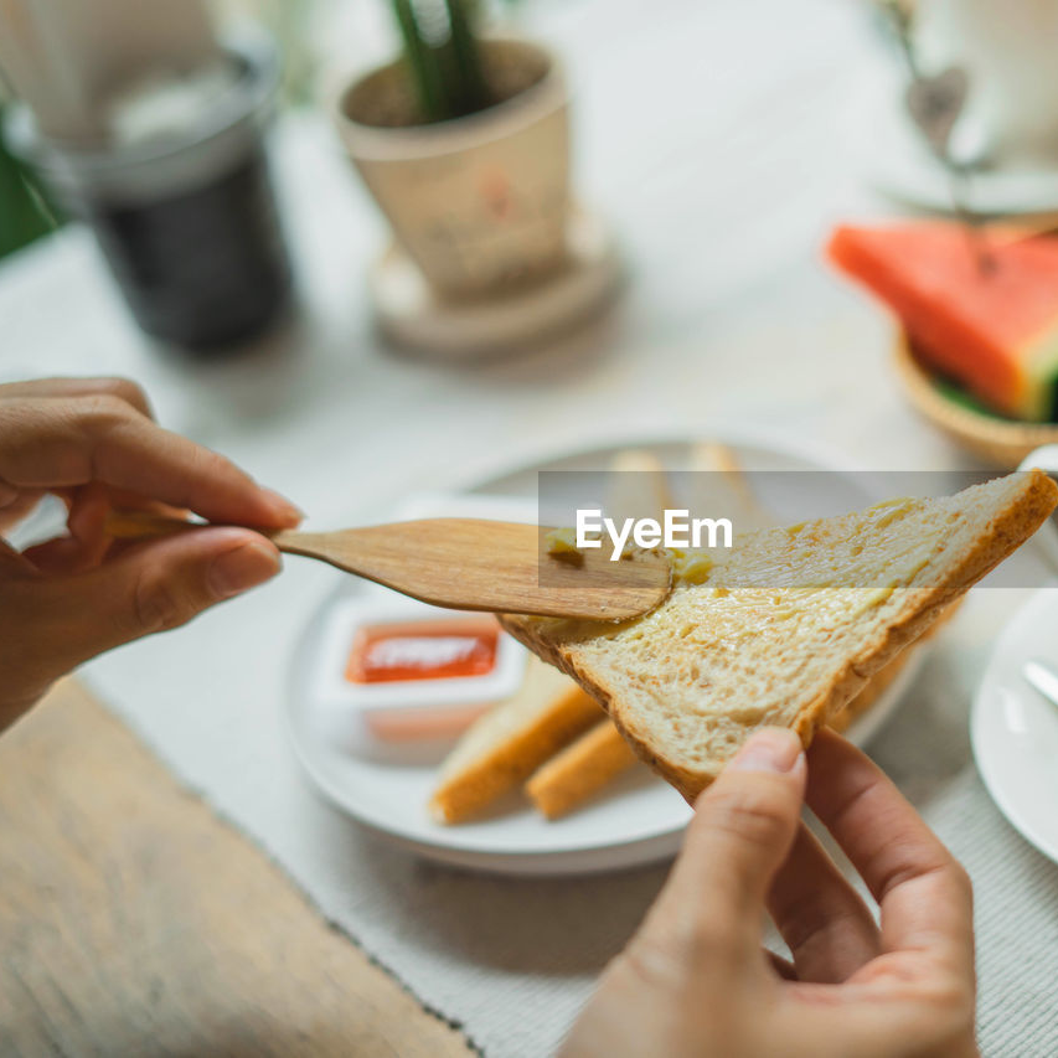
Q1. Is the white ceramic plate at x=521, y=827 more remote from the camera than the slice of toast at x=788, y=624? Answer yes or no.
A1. Yes.

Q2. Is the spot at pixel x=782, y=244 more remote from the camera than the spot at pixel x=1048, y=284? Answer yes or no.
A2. Yes.

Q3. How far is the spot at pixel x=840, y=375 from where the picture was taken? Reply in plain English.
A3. Looks like 70.8 cm.

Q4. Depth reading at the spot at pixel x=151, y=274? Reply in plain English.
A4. Somewhere near 75.0 cm.

